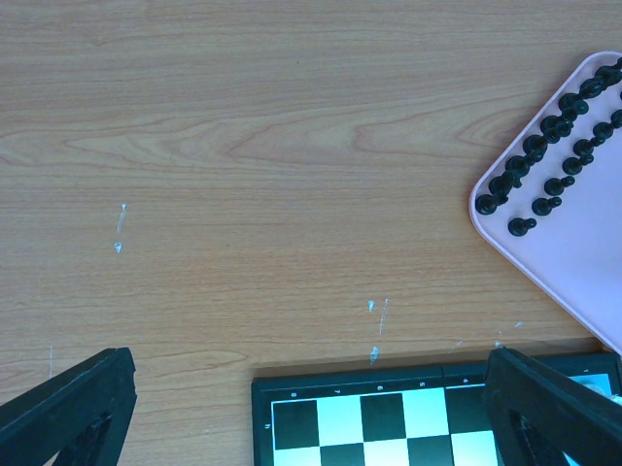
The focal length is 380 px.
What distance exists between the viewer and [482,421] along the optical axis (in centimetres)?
27.5

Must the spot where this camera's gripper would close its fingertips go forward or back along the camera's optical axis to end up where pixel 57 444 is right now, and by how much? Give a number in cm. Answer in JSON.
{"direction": "back", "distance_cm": 2.9}

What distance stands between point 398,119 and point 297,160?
0.315 feet

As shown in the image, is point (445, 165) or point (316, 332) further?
point (445, 165)

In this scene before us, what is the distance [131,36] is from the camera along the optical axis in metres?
0.331

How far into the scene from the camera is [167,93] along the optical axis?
12.72 inches

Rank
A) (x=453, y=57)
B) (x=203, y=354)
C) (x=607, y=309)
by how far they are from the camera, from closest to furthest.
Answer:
(x=203, y=354)
(x=607, y=309)
(x=453, y=57)

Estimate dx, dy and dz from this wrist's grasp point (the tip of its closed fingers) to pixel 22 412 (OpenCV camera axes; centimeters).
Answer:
(-4.7, -0.5, -3.4)

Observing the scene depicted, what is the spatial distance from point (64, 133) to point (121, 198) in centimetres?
7.6

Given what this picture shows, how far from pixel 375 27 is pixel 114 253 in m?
0.300

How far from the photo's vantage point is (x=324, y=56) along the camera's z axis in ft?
1.105

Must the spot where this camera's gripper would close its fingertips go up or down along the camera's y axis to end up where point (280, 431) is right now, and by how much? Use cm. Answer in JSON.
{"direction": "down", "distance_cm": 10.4}

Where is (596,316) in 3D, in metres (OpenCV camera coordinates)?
(0.237, 0.066, 0.308)

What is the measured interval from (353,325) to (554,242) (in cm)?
18.4

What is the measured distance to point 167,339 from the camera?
0.945ft

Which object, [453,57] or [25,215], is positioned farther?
[453,57]

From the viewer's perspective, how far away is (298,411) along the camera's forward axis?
0.270 metres

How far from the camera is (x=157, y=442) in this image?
0.902 feet

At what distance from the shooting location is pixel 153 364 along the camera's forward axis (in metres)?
0.284

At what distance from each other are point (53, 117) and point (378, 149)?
274mm

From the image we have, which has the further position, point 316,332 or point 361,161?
point 361,161

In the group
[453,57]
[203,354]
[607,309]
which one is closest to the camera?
[203,354]

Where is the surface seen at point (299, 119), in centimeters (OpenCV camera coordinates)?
(-0.6, -9.9, 32.5)

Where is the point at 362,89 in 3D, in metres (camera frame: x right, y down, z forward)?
(0.049, -0.128, 0.333)

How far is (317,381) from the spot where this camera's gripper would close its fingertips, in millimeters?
193

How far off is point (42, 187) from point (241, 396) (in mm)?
230

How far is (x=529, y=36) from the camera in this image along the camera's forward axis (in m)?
0.352
